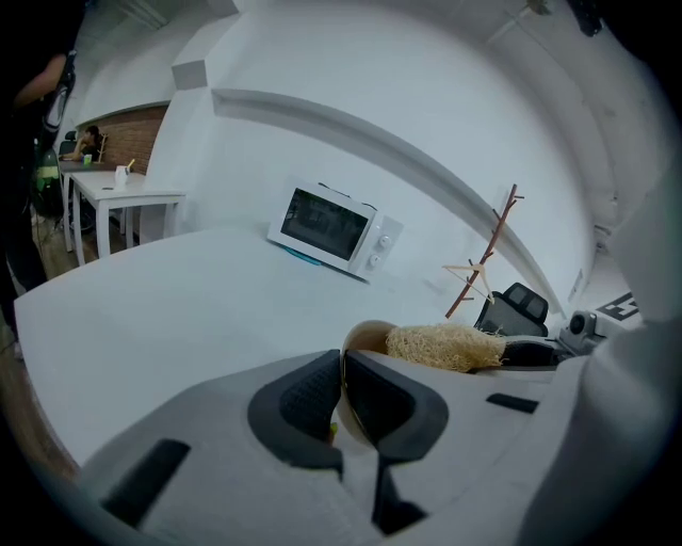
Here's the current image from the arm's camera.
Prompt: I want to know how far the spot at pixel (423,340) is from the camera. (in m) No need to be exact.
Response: 0.11

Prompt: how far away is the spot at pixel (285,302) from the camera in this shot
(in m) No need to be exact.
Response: 0.31

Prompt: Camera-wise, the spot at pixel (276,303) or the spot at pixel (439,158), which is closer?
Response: spot at pixel (276,303)

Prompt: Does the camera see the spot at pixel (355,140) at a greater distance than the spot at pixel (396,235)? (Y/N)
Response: Y

